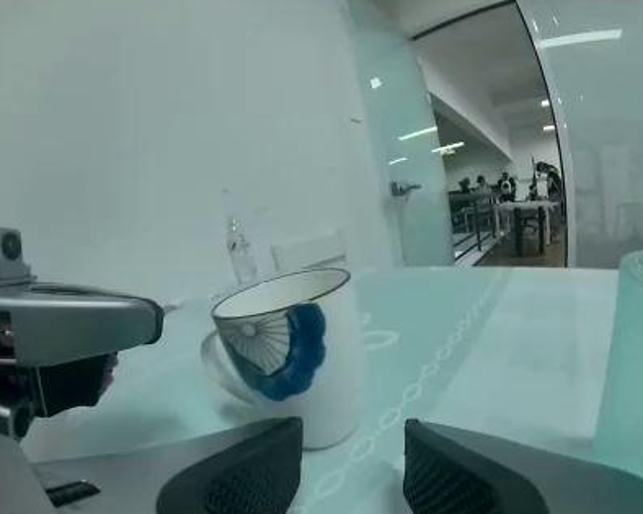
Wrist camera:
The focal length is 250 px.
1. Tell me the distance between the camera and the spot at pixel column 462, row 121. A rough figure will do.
Approx. 282 cm.
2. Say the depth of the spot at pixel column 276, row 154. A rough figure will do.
Approx. 92 cm.
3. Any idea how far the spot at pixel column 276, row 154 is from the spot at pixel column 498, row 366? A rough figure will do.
Approx. 95 cm.
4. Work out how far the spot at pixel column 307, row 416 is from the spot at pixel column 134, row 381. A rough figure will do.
Approx. 30 cm.
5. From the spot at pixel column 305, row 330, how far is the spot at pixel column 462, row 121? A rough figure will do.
Approx. 378 cm.
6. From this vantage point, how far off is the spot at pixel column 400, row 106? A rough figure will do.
Approx. 133 cm.
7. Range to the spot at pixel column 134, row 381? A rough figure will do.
Approx. 26 cm.
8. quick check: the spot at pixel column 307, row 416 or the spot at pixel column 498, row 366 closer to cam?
The spot at pixel column 307, row 416.
